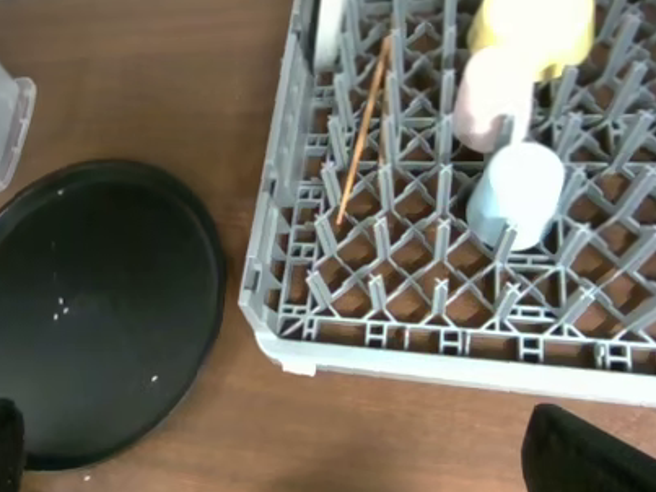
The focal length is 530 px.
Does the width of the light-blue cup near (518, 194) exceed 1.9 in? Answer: yes
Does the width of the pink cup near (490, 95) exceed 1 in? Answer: yes
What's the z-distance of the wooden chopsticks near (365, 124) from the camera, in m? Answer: about 0.573 m
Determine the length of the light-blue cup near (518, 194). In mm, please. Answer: about 98 mm
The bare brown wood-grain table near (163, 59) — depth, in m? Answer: about 0.742 m
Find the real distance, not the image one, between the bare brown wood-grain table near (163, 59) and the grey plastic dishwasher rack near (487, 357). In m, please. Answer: about 0.565 m
